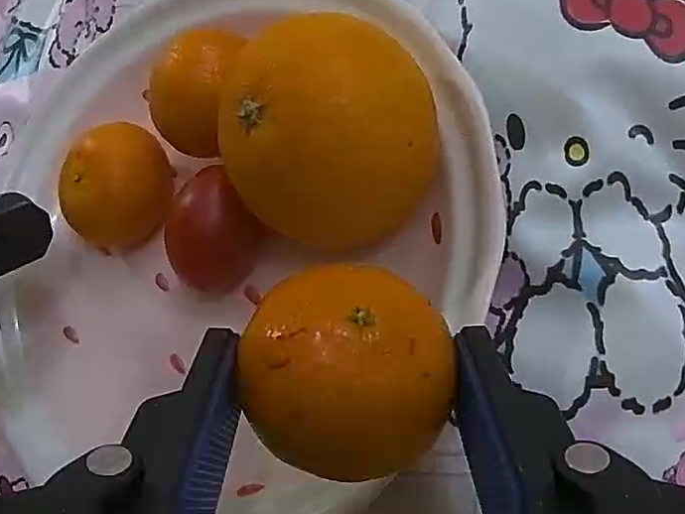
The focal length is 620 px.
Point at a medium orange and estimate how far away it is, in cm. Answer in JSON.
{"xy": [117, 181], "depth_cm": 20.0}
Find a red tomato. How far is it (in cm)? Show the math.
Pixel: (210, 234)
Edge pixels: (179, 189), (240, 281)
Span in the image = √((240 − 179)² + (281 − 189)²) = 110 px
True span ≈ 3.5 cm
Depth = focal length × true span ÷ span in the image = 620 × 3.5 ÷ 110 = 19.7 cm
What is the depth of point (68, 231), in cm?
23.1
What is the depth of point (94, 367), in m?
0.21
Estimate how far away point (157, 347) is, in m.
0.20
